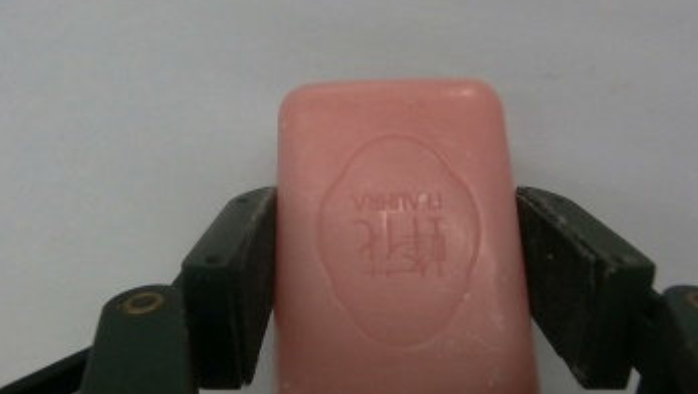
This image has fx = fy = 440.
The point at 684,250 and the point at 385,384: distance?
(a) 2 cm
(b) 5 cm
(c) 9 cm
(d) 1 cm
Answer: c
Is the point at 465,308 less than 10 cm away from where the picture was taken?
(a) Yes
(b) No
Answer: a
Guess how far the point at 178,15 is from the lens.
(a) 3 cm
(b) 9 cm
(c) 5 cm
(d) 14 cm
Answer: d
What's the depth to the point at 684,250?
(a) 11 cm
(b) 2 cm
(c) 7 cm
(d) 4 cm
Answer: a
